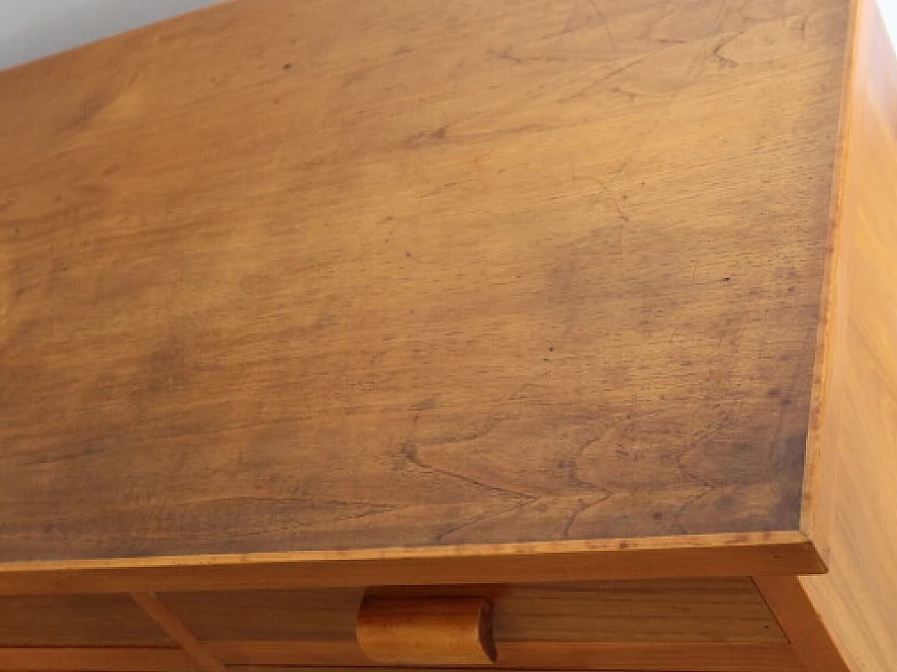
<question>please estimate depth for the wooden drawer pull at <426, 630>
a) 75.1 centimetres
b) 182.2 centimetres
c) 117.0 centimetres</question>
<answer>c</answer>
<question>how long is the wooden drawer pull at <426, 630> actually, not in the image
a) 78.5 centimetres
b) 36.9 centimetres
c) 17.4 centimetres
d) 8.2 centimetres</question>
<answer>d</answer>
